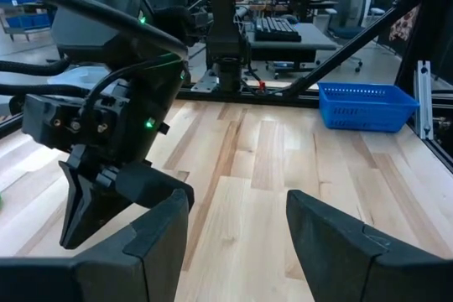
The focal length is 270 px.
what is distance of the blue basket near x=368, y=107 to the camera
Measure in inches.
18.1 inches

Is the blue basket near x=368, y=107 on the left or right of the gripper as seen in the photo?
Right

